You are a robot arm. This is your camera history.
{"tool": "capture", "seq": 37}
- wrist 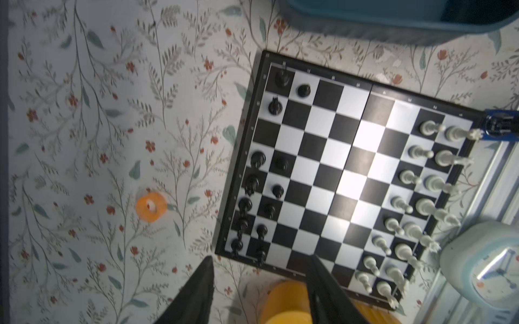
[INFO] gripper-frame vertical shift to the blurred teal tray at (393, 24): up by 12 centimeters
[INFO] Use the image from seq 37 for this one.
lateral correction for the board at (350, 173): right
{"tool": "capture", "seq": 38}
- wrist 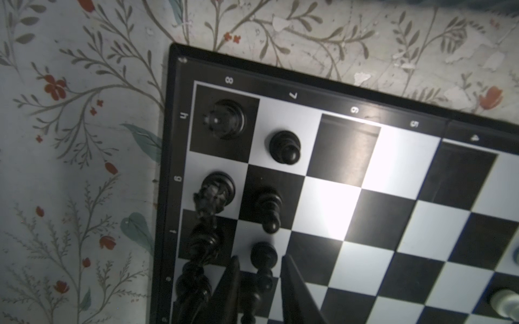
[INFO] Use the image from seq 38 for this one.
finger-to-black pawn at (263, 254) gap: 1 centimeter
